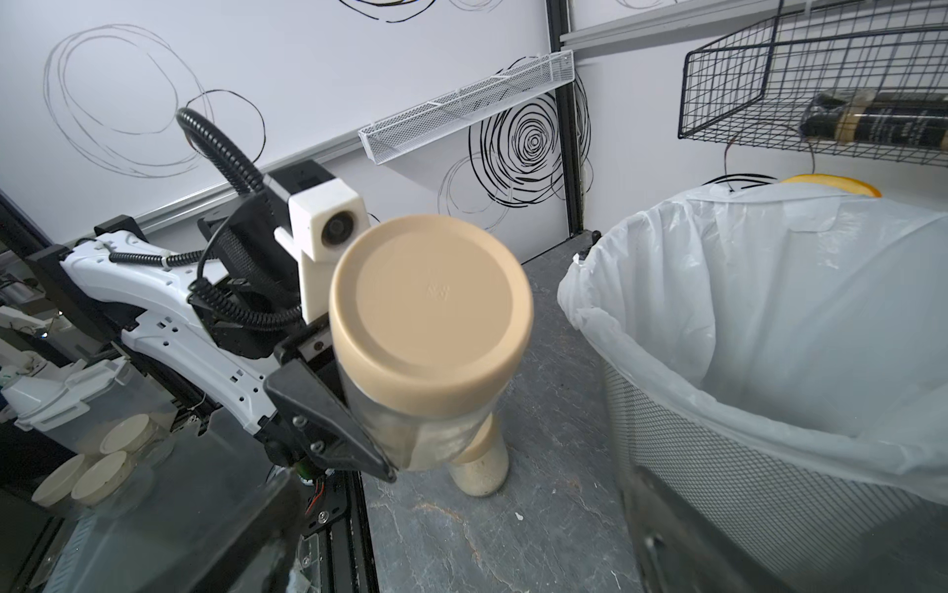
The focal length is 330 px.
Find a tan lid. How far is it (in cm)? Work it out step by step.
Pixel: (429, 293)
Endpoints: (330, 316), (532, 316)
Apparent span = 532 - 330 = 202 px
Actual span: about 7.4 cm
Distance = focal length * actual span / apparent span = 330 * 7.4 / 202 = 12.1 cm
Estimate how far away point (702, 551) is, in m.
0.065
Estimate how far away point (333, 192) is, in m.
0.166
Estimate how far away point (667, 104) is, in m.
0.606
